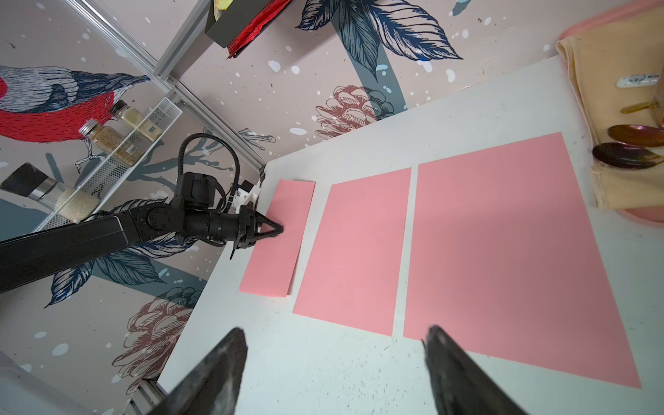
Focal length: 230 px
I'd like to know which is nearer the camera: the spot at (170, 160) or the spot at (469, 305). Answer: spot at (469, 305)
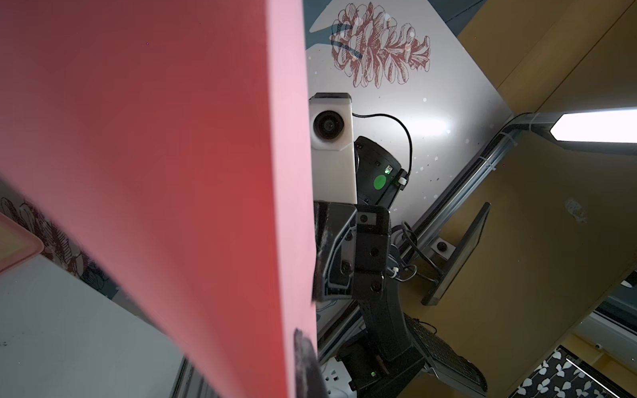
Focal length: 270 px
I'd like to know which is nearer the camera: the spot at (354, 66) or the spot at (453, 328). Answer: spot at (354, 66)
